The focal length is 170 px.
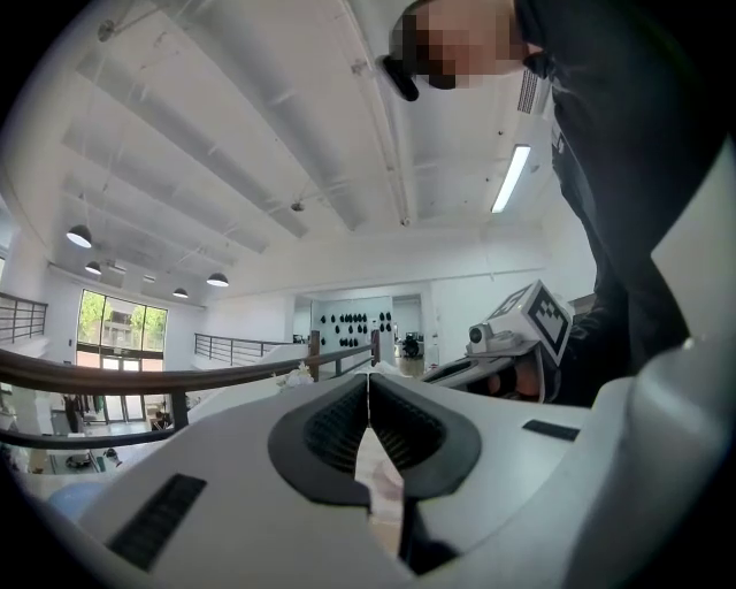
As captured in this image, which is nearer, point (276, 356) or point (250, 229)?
point (276, 356)

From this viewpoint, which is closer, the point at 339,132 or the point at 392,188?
the point at 339,132

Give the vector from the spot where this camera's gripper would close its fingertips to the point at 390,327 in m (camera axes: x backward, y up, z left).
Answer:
(-5.018, -1.058, -0.711)

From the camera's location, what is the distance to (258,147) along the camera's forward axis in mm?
1915

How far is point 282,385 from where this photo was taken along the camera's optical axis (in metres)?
0.575

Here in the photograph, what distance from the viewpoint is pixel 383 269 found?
3530 mm

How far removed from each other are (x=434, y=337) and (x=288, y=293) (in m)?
3.801

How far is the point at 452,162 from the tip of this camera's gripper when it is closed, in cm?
304.5

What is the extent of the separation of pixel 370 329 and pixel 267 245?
402.8cm

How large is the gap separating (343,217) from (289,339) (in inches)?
132.92

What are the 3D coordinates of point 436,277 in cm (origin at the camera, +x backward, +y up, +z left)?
(-318.4, 24.1, -133.6)

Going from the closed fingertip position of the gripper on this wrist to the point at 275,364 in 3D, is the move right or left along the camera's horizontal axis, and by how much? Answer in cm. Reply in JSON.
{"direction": "left", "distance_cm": 54.7}

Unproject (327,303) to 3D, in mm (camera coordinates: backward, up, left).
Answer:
(-5809, -434, 1334)

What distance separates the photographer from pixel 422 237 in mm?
3437

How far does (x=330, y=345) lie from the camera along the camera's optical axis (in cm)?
549.8

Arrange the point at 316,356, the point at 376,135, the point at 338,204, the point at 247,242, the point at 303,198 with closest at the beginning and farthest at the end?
the point at 316,356 → the point at 376,135 → the point at 303,198 → the point at 338,204 → the point at 247,242

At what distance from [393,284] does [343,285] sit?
3.537ft

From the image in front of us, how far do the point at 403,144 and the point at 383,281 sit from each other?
2.367m

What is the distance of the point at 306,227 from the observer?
13.303 feet

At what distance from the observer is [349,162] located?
7.704 feet

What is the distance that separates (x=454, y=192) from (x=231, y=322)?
6.770 m

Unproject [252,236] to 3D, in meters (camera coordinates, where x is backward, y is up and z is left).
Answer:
(-4.155, 1.477, 3.113)

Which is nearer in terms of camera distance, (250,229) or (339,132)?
(339,132)

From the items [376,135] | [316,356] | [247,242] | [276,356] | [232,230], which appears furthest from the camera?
[247,242]

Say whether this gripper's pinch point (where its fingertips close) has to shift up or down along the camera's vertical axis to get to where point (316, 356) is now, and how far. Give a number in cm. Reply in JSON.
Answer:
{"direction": "down", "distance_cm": 48.8}

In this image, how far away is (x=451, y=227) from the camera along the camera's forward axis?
10.808 feet

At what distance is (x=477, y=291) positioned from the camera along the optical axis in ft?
9.789
